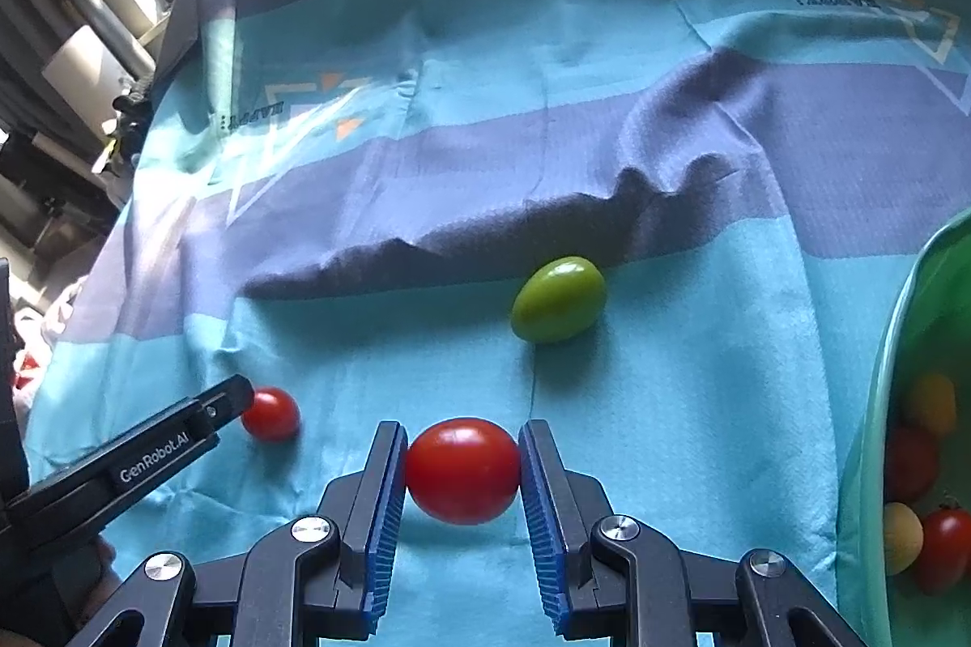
longest dimension the green fruit seen at 561,301
No need to be exact. Reply in plain English. Answer: Best guess, 0.05 m.
From where this photo was taken, how far away is the cloth seen at 737,74? No need to be exact. Reply in plain English. Answer: 0.26 m, roughly.
Does the green fruit seen at 561,301 surpass 0.02 m in width? Answer: Yep
Between the green fruit seen at 561,301 and the red tomato seen at 462,469, how far is it? No need to be exact. Reply in plain English. Answer: That's roughly 0.12 m.
whats closer to the camera the red tomato seen at 462,469 or the green fruit seen at 561,301
Reply in plain English. Answer: The red tomato is in front.
